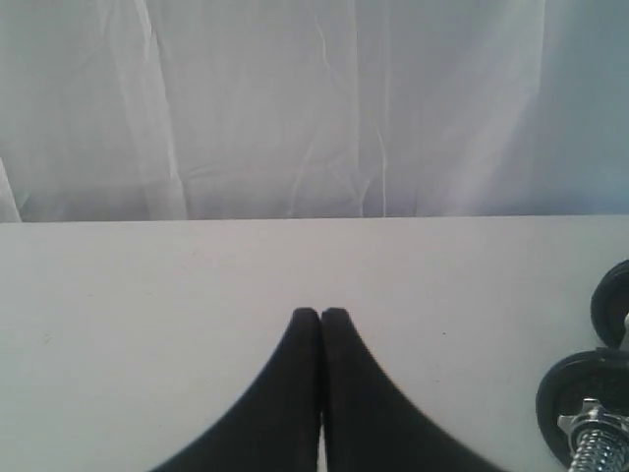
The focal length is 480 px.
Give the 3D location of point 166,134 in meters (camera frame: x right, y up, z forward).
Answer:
(-0.215, 0.118, 0.716)

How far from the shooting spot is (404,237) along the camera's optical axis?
0.691 meters

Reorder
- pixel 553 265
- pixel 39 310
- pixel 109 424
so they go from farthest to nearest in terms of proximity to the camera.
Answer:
pixel 553 265 > pixel 39 310 > pixel 109 424

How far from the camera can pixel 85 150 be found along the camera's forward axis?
72.5 cm

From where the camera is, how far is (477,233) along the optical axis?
0.701m

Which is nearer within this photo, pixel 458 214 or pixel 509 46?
pixel 509 46

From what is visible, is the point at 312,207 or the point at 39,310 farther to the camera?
the point at 312,207

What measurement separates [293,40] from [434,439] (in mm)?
655

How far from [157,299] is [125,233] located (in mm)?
212

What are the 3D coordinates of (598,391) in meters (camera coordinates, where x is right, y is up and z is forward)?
(0.180, -0.112, 0.309)

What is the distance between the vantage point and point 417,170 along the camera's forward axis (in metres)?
0.747

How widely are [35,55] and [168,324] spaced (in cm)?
43.7

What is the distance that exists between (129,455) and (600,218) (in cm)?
71.9

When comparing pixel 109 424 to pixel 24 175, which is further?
pixel 24 175

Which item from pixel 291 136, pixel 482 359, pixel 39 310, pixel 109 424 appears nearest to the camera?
pixel 109 424

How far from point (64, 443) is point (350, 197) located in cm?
51.5

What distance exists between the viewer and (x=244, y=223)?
0.743 meters

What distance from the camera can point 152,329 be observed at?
483mm

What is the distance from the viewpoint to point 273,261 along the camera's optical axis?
625 mm

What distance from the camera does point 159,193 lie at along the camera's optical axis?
2.481ft

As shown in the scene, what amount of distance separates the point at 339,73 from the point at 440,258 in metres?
0.291

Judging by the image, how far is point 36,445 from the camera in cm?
34.9

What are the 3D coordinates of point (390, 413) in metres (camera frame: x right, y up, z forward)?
(0.012, -0.031, 0.075)
